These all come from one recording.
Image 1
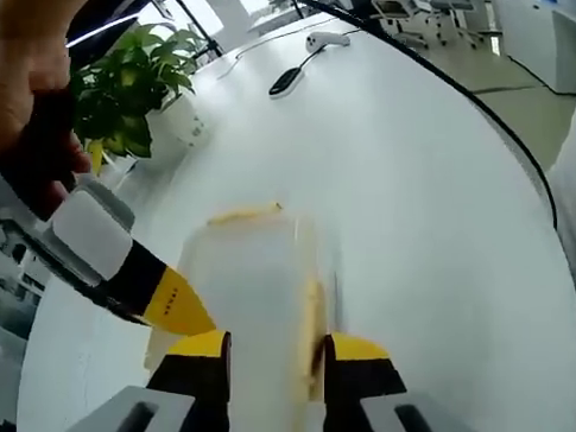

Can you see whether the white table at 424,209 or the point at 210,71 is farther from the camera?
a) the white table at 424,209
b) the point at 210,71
b) the point at 210,71
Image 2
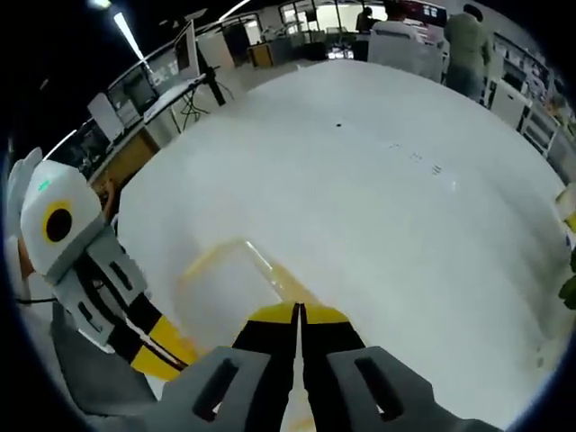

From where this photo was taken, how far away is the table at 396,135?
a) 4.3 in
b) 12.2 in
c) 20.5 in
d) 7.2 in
b) 12.2 in
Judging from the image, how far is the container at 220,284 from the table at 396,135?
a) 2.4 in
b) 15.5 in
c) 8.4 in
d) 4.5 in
b) 15.5 in
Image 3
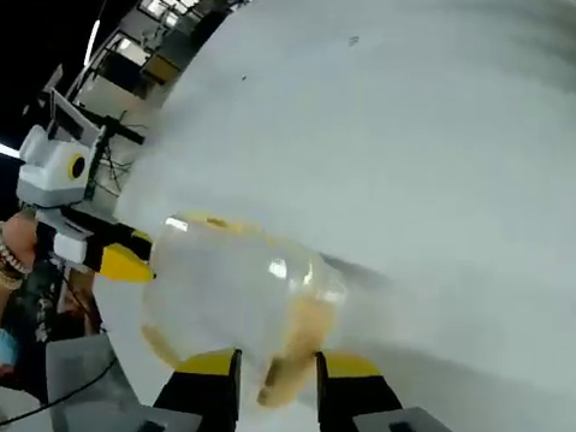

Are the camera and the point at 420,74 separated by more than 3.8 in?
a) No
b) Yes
b) Yes
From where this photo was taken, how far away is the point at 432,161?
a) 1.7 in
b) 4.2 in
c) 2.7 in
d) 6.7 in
d) 6.7 in
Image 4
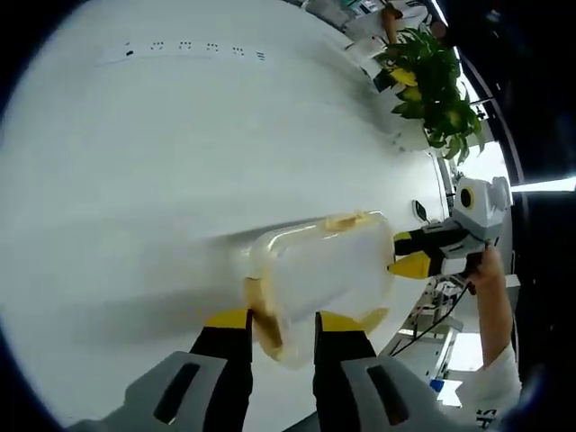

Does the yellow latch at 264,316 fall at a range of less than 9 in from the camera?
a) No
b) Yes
b) Yes
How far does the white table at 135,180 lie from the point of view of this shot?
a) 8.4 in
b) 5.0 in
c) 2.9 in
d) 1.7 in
b) 5.0 in
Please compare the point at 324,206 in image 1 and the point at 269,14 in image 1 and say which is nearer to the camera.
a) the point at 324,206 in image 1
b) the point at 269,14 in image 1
a) the point at 324,206 in image 1
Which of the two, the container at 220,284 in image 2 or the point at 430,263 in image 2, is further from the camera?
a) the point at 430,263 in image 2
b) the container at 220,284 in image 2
b) the container at 220,284 in image 2
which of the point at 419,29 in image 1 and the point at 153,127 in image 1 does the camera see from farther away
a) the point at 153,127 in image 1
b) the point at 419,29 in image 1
b) the point at 419,29 in image 1
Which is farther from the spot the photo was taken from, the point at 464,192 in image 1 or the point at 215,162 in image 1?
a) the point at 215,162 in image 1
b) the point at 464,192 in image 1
a) the point at 215,162 in image 1
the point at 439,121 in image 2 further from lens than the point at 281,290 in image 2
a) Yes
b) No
a) Yes
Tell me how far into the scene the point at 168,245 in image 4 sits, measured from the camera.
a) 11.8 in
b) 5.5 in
b) 5.5 in
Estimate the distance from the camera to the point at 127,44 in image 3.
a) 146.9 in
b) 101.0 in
a) 146.9 in
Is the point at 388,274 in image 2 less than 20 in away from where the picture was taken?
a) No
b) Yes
b) Yes
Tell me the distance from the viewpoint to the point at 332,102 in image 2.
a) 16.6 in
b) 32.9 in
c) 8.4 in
a) 16.6 in
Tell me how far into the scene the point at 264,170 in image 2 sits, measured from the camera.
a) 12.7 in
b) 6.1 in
a) 12.7 in
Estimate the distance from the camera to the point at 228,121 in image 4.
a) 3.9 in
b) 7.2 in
b) 7.2 in
